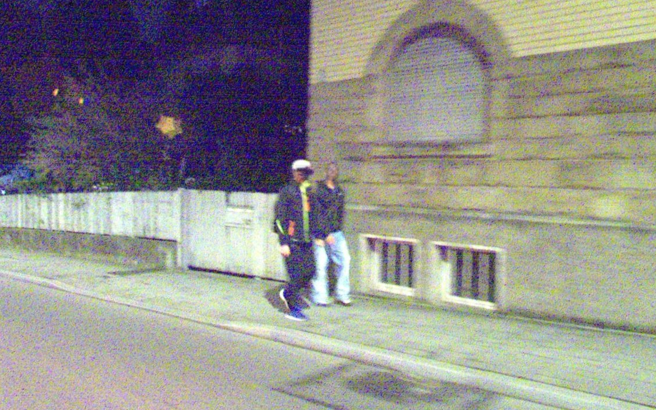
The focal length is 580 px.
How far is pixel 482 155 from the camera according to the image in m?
6.83

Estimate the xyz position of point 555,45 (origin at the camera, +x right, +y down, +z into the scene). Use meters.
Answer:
(2.50, -1.70, 6.19)

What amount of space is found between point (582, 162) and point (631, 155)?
1.55ft

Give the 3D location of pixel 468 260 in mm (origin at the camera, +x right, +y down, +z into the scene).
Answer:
(1720, 658, 6992)

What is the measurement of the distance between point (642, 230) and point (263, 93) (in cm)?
1833

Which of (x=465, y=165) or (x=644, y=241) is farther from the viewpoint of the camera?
(x=465, y=165)

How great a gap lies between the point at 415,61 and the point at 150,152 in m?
10.5

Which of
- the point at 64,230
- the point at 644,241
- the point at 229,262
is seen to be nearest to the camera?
the point at 644,241

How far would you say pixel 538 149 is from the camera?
6297 mm

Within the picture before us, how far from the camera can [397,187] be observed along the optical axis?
7.71m

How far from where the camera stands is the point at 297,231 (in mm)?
6671

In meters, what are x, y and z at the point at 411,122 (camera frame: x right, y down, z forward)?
(1.15, -1.09, 7.80)

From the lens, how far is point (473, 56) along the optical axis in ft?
23.4

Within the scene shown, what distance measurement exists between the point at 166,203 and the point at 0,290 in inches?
122

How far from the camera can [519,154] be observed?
255 inches

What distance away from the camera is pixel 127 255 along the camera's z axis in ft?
41.6

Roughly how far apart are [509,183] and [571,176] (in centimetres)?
73

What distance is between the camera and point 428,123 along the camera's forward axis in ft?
25.0

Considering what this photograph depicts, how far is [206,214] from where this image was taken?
1087 centimetres

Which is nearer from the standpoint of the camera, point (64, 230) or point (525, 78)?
point (525, 78)

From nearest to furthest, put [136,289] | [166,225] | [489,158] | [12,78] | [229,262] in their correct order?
1. [489,158]
2. [136,289]
3. [229,262]
4. [166,225]
5. [12,78]

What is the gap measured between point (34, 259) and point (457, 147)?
12.0 m

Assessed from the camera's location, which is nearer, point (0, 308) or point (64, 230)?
point (0, 308)
